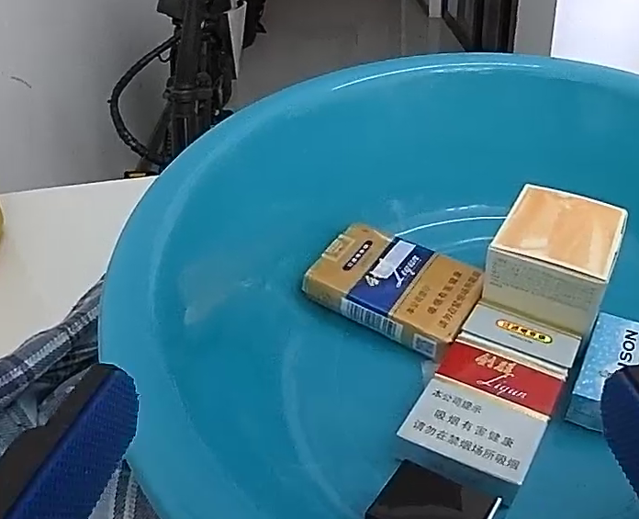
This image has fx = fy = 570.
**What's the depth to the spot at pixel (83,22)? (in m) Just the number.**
1.319

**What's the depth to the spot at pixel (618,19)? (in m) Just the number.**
1.316

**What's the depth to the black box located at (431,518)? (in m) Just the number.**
0.185

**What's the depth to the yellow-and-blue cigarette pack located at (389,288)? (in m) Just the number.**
0.285

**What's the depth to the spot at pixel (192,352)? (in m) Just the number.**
0.204

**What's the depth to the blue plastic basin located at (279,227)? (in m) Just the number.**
0.295

